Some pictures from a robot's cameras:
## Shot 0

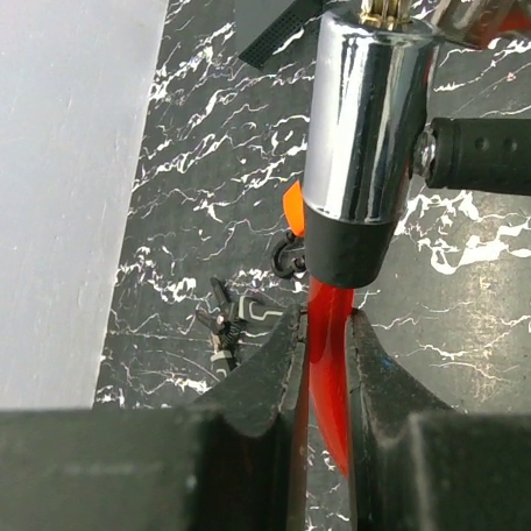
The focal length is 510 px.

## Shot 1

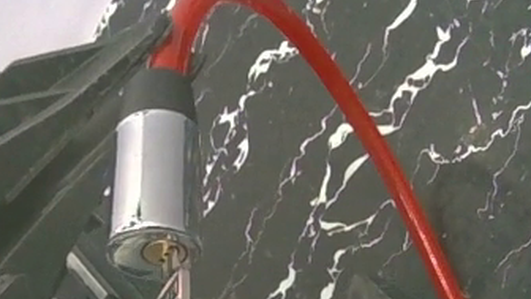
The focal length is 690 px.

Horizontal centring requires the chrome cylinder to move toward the right.
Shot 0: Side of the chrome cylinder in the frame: right.
